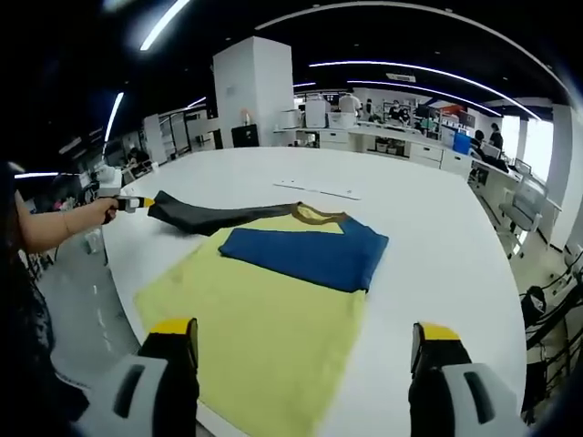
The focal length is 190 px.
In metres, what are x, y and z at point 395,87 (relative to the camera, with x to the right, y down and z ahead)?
(2.953, -4.513, 4.171)

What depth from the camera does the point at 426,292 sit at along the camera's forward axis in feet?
0.82

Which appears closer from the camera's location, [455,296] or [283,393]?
[283,393]

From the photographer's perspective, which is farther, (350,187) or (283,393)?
(350,187)

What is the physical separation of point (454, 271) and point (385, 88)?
6580mm

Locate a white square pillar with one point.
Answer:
(253,91)

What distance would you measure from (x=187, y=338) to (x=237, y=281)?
23.3cm

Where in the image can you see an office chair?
[520, 211]

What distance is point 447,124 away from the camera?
354.6 cm

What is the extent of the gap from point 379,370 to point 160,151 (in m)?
6.34

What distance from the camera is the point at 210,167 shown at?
3.158 feet

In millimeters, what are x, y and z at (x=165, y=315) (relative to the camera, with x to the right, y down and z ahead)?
(-221, 136, 235)

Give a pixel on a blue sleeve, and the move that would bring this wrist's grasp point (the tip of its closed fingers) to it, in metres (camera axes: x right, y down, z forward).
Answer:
[304,251], offset (-0.005, -0.021, 0.216)

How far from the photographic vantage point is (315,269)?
0.31m

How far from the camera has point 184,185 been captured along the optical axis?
0.76 m

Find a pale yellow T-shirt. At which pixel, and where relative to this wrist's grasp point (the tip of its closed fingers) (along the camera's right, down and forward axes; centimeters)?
(264,328), offset (-5.9, 7.2, 10.2)

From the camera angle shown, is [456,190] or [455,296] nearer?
[455,296]

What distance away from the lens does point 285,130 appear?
2.32 m

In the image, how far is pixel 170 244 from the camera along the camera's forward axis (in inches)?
15.37

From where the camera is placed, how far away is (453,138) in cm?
161.8

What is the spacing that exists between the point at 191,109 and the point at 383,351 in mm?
6447

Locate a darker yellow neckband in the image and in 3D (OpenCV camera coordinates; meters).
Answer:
(319, 215), at (0.043, -0.040, 0.450)
